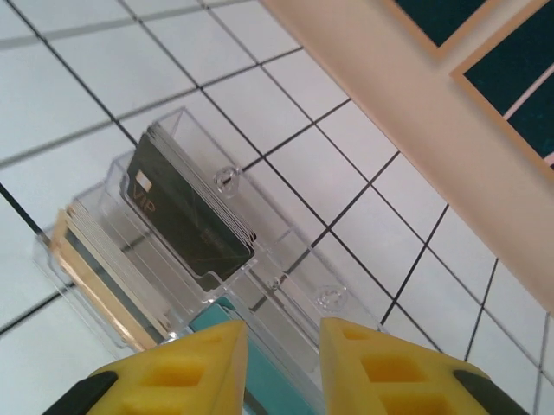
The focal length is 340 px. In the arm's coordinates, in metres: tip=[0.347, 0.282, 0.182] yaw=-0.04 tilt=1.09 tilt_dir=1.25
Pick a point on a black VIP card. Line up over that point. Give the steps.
Black VIP card: pixel (182, 216)
Spot straight below the gripper: (163, 388)
Error right in the image ≈ -0.018 m (measured parallel to the ground, though from here the point appears right of the landing spot)
Error up in the image ≈ 0.082 m
Image right, in the arm's axes = (cos(yaw), sin(yaw)) = (cos(-0.04), sin(-0.04)) = (0.999, -0.040)
Image up, in the arm's axes = (-sin(yaw), cos(yaw)) = (0.040, 0.999)
Move = error right × image right + error up × image up = -0.018 × (0.999, -0.040) + 0.082 × (0.040, 0.999) = (-0.015, 0.083) m
New position = tip + move = (0.347, 0.282) + (-0.015, 0.083) = (0.332, 0.365) m
Length of the move = √((-0.015)² + 0.083²) = 0.084 m
Lined up before moving (within 0.02 m)? 0.084 ≥ 0.02, so no
